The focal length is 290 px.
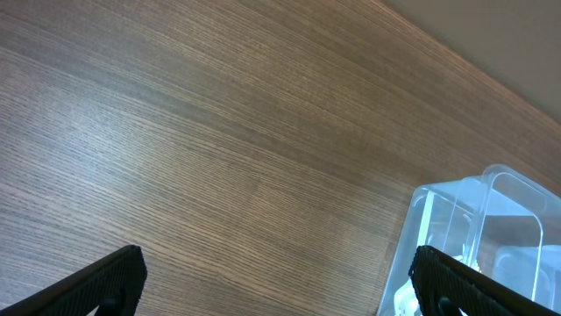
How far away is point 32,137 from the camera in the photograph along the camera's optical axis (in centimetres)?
23.3

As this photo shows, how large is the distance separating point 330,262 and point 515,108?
364 millimetres

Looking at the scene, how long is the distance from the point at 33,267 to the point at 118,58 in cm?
18.7

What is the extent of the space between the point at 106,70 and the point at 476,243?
0.35m

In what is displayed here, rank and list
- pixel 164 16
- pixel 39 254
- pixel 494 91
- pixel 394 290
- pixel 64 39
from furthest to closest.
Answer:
pixel 494 91, pixel 394 290, pixel 164 16, pixel 64 39, pixel 39 254

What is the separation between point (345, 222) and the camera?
305 mm

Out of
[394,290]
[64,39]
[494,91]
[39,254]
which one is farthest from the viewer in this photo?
[494,91]

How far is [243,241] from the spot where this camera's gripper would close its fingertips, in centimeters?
18.4

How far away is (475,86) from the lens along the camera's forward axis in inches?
15.50

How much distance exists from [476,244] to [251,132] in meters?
0.22

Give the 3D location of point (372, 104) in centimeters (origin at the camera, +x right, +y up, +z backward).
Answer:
(10.8, 6.4, -33.7)

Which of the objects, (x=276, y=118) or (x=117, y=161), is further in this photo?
(x=276, y=118)

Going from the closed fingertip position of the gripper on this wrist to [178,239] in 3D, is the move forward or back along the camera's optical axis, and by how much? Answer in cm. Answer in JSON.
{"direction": "forward", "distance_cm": 15.9}

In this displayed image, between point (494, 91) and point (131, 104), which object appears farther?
point (494, 91)

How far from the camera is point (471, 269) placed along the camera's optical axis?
0.241ft

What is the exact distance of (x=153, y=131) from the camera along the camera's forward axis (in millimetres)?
261

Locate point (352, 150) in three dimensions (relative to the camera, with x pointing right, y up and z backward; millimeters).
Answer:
(81, 9, -321)

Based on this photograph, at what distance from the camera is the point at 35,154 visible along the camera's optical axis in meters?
0.23

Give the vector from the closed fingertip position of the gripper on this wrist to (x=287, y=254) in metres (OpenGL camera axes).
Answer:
(0.008, -0.060, -0.186)

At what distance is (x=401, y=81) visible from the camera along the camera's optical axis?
14.01 inches

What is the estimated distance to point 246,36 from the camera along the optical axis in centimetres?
30.3

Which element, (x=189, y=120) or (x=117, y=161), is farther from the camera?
(x=189, y=120)

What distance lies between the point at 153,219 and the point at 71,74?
0.483ft

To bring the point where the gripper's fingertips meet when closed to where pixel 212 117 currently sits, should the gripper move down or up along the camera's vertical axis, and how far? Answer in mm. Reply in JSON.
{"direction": "up", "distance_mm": 75}

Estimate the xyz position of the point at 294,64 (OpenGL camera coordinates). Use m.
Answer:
(0.014, 0.104, -0.314)

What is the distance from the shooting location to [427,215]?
33.6 centimetres

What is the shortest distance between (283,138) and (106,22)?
0.20 m
